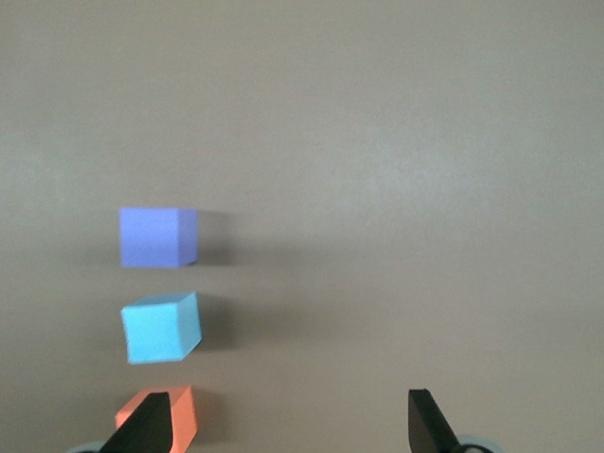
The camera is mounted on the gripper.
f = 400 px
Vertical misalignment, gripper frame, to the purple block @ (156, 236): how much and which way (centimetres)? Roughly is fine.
5 up
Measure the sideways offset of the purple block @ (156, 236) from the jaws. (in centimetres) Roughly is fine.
15 to the left
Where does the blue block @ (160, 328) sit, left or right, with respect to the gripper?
left
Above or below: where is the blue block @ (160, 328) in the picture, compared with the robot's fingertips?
above
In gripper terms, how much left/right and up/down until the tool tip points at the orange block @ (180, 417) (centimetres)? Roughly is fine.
14 to the left, then 16 down
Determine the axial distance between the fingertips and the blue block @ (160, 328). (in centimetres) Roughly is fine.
25
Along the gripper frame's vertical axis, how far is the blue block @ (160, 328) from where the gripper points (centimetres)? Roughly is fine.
5 down
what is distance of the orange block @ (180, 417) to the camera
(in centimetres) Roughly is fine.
45
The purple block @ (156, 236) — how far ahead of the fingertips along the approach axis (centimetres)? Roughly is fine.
25
